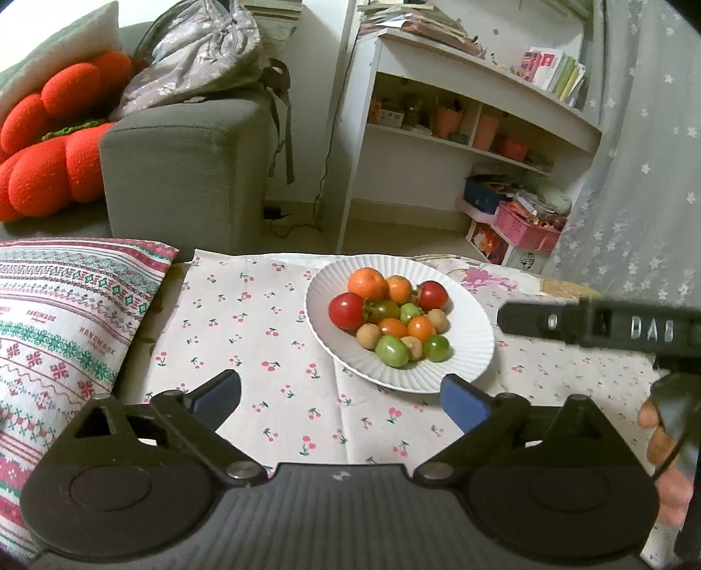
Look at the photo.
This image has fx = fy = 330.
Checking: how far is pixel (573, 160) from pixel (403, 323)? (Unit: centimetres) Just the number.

128.8

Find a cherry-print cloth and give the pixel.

(262, 333)

